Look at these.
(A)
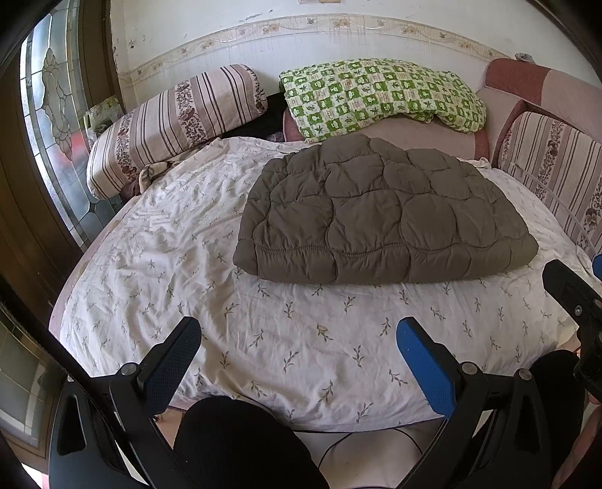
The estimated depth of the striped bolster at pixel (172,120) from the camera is 24.0 inches.
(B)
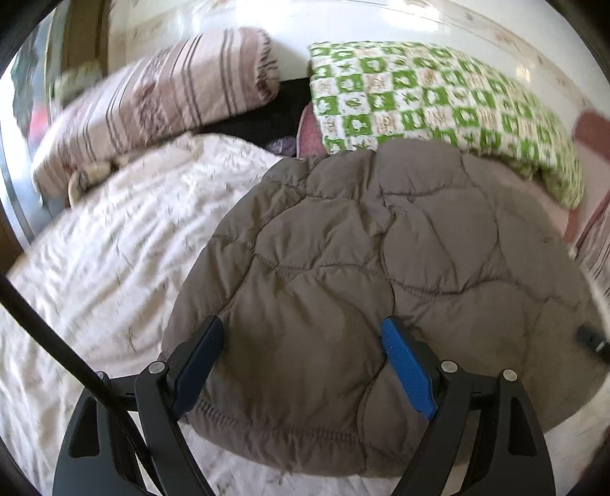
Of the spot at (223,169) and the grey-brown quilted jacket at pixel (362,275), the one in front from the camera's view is the grey-brown quilted jacket at pixel (362,275).
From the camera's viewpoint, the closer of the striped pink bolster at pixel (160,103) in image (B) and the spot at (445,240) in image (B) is the spot at (445,240) in image (B).
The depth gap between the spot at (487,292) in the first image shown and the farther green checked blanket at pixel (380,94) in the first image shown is 11.2 inches.
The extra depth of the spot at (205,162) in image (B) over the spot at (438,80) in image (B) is 6.1 inches.
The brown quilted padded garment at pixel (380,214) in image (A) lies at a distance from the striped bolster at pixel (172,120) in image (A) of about 29.1 inches.
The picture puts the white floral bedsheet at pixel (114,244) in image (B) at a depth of 10.3 inches.
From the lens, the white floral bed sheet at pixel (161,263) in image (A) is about 14.5 inches away.
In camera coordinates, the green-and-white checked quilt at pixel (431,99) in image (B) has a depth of 10.8 inches.
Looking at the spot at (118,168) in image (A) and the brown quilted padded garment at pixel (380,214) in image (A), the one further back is the spot at (118,168) in image (A).
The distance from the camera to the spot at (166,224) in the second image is 11.7 inches.
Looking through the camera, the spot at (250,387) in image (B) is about 3.6 inches away.
